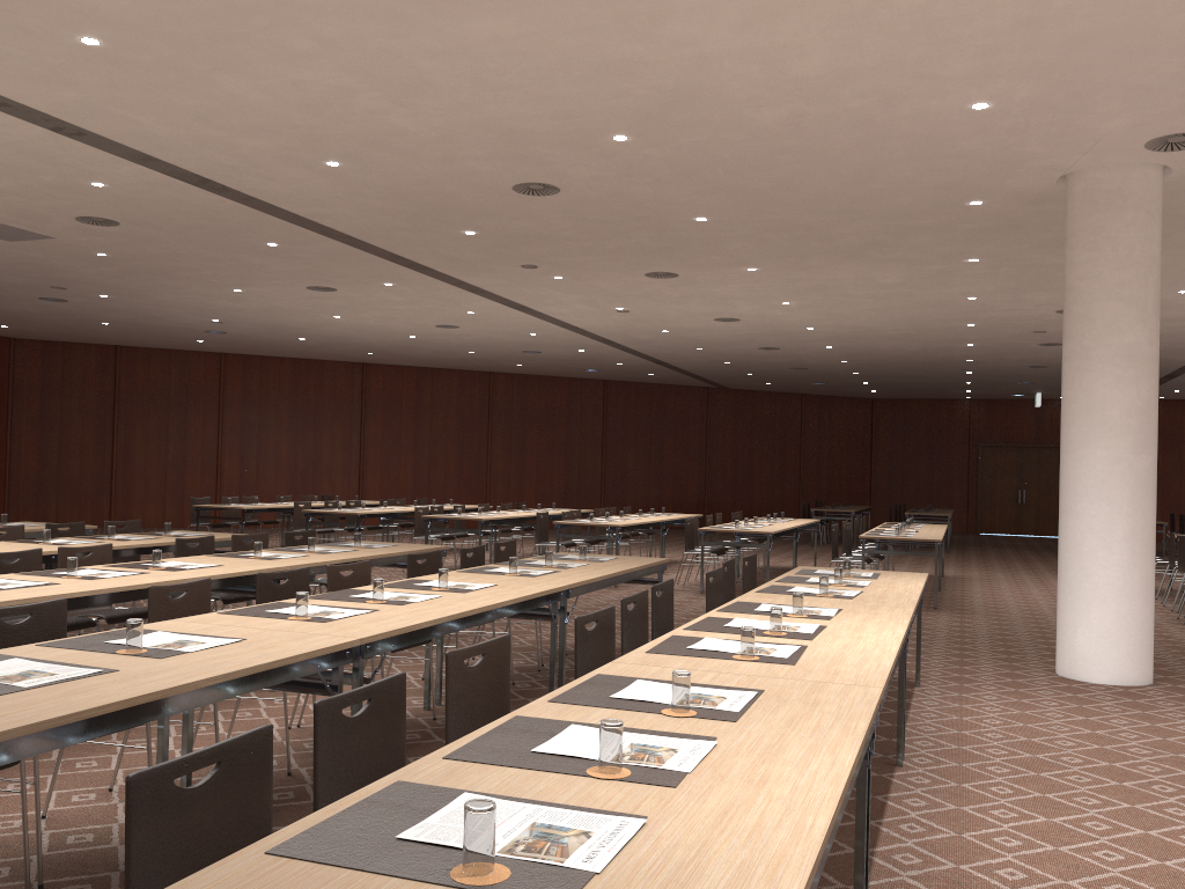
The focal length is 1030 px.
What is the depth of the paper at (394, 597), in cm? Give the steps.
Edges: (349, 595), (435, 599)
Actual size ≈ 45.1 cm
Size in pixels = sqrt((435 - 349)^2 + (599 - 595)^2) = 86 px
Distance = focal length * actual size / size in pixels = 1030 * 45.1 / 86 = 540.2 cm
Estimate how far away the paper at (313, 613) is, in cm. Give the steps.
Edges: (267, 609), (368, 613)
Actual size ≈ 46.9 cm
Size in pixels = sqrt((368 - 267)^2 + (613 - 609)^2) = 101 px
Distance = focal length * actual size / size in pixels = 1030 * 46.9 / 101 = 478.3 cm
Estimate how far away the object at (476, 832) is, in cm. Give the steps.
Edges: (480, 798), (477, 876)
Actual size ≈ 13.4 cm
Size in pixels = sqrt((480 - 477)^2 + (876 - 798)^2) = 78 px
Distance = focal length * actual size / size in pixels = 1030 * 13.4 / 78 = 176.9 cm
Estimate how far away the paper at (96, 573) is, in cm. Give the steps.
Edges: (53, 571), (140, 574)
Actual size ≈ 51.7 cm
Size in pixels = sqrt((140 - 53)^2 + (574 - 571)^2) = 87 px
Distance = focal length * actual size / size in pixels = 1030 * 51.7 / 87 = 612.1 cm
